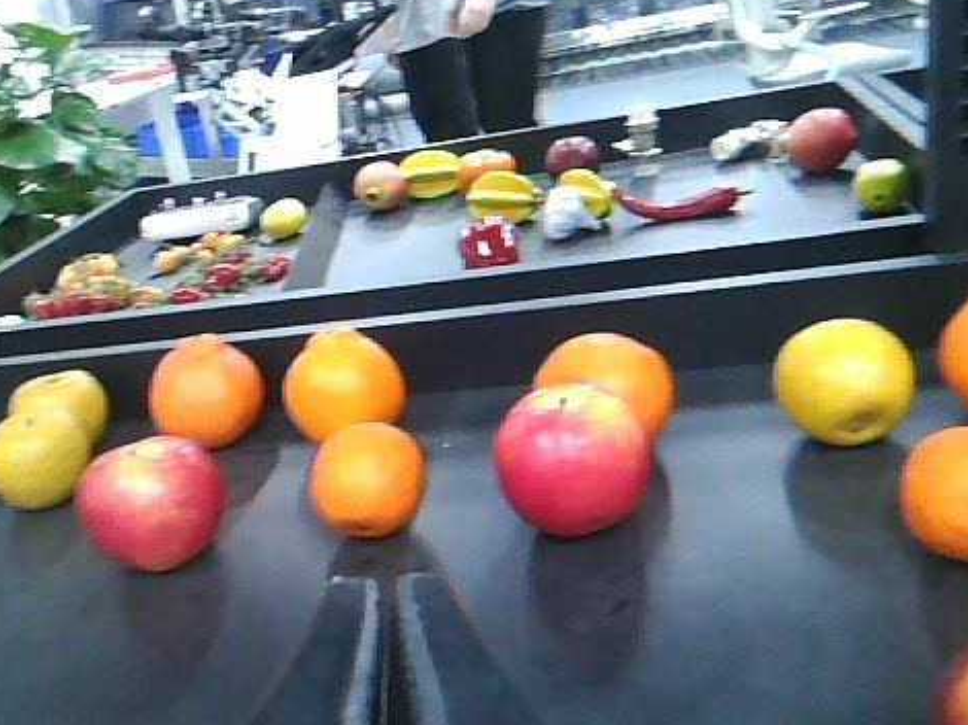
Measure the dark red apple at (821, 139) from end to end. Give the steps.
Real span ~ 7.6 cm
Edges: (821, 108), (821, 169)
Span in pixels = 169 - 108 = 61 px
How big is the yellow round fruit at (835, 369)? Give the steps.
Real span ~ 8.4 cm
Edges: (799, 332), (893, 427)
Span in pixels = sqrt((893 - 799)**2 + (427 - 332)**2) = 134 px
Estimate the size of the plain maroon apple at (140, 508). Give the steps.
Real span ~ 9.6 cm
Edges: (84, 528), (223, 481)
Span in pixels = sqrt((223 - 84)**2 + (528 - 481)**2) = 147 px
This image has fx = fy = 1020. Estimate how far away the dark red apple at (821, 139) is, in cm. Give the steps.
Distance = focal length * real span / span in pixels = 1020 * 7.6 / 61 = 127.1 cm
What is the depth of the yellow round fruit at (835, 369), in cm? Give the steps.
Distance = focal length * real span / span in pixels = 1020 * 8.4 / 134 = 63.9 cm
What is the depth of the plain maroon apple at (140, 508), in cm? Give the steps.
Distance = focal length * real span / span in pixels = 1020 * 9.6 / 147 = 66.6 cm
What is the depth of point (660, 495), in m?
0.68
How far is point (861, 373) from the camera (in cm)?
65.0
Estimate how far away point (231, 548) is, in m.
0.71
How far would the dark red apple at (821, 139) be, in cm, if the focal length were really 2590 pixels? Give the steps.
Distance = focal length * real span / span in pixels = 2590 * 7.6 / 61 = 322.7 cm
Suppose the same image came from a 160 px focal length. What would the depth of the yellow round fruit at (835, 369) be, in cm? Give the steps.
Distance = focal length * real span / span in pixels = 160 * 8.4 / 134 = 10.0 cm
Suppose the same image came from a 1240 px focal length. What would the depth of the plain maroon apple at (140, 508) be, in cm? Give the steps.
Distance = focal length * real span / span in pixels = 1240 * 9.6 / 147 = 81.0 cm
